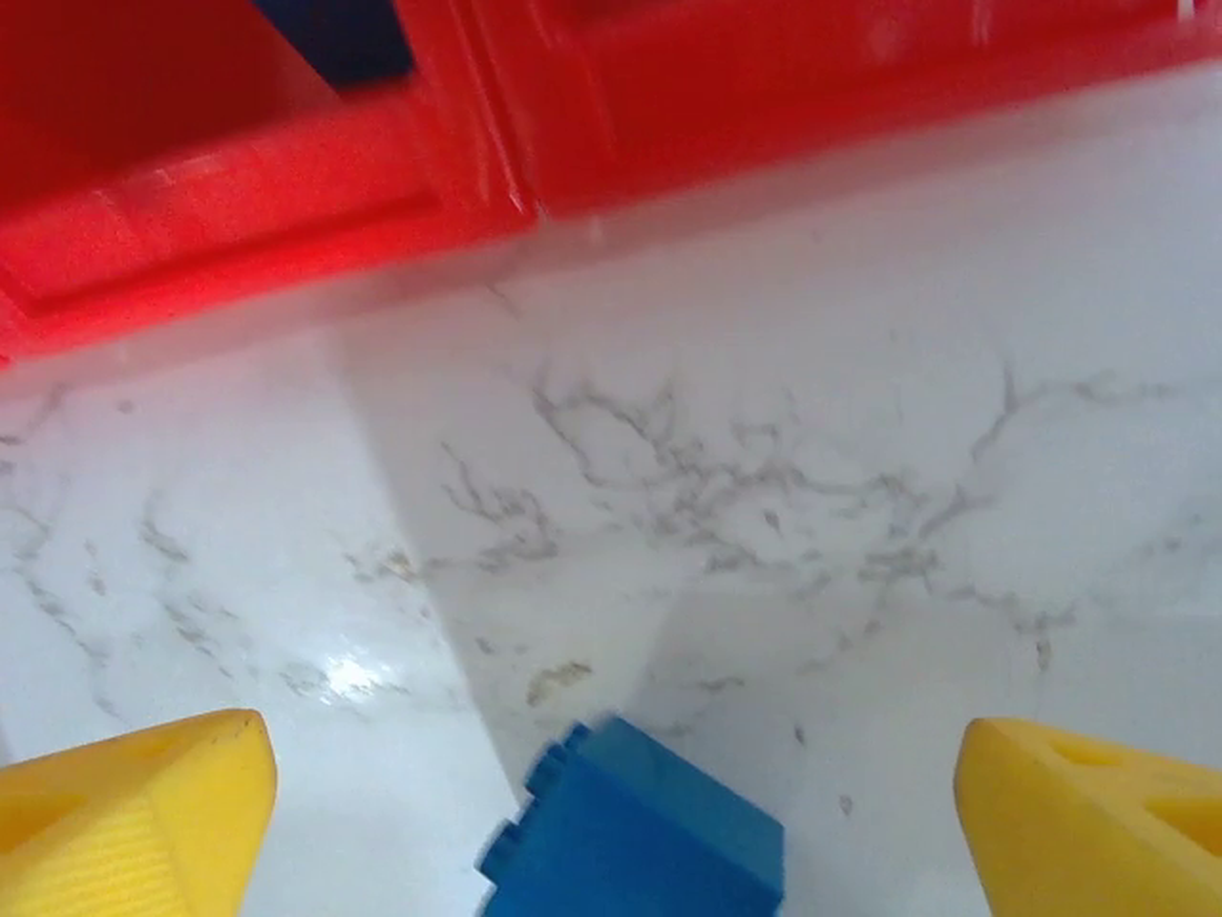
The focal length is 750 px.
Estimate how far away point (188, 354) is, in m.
0.183
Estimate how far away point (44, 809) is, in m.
0.071
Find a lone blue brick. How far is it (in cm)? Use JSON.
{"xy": [640, 851], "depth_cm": 11.5}
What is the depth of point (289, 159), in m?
0.131
